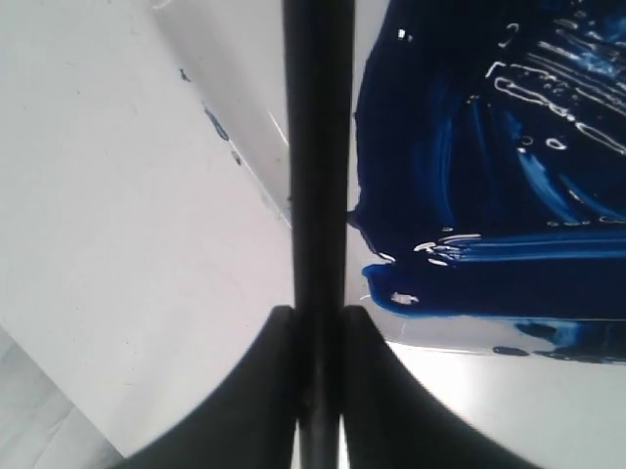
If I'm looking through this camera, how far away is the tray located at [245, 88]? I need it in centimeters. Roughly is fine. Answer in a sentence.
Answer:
The tray located at [245, 88] appears at a camera distance of 16cm.
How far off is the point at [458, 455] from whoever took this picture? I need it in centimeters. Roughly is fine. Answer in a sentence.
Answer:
As far as I can tell, the point at [458, 455] is 6cm from the camera.
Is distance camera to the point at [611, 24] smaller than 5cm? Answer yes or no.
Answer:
No
